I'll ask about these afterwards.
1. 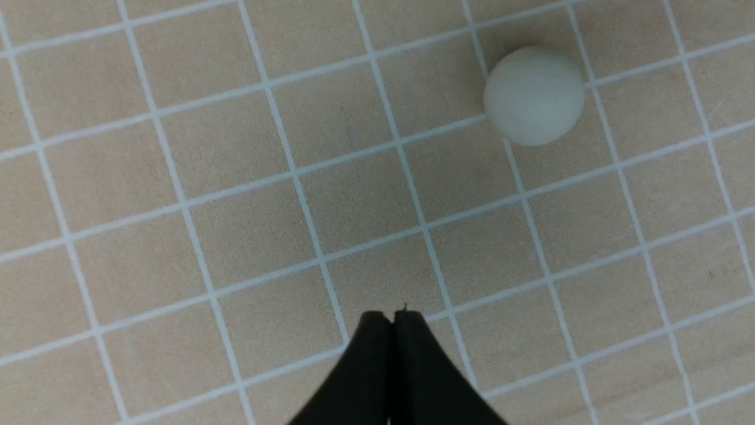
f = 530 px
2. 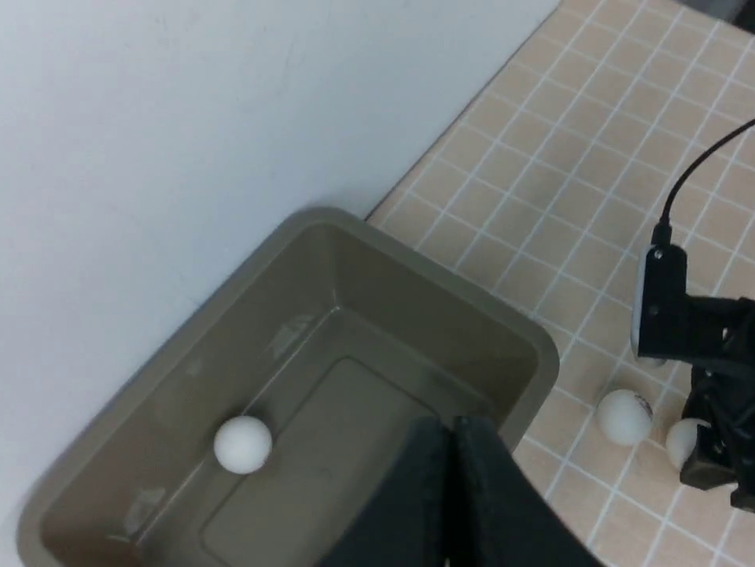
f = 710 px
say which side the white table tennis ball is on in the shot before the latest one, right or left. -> right
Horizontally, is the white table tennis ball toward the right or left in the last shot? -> left
